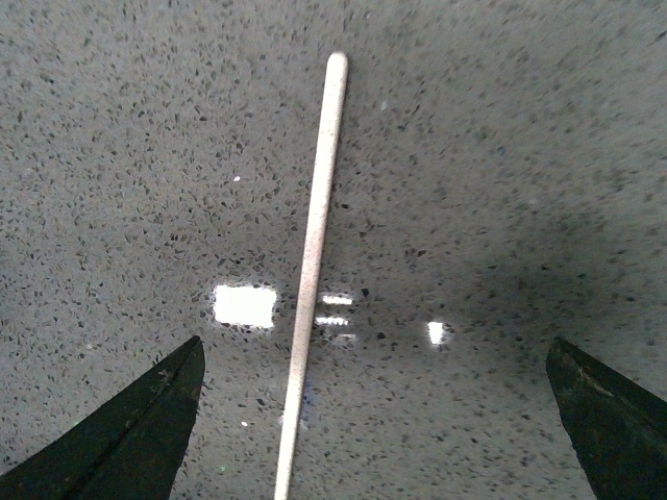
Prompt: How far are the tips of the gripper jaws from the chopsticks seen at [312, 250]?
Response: 0.062 meters.

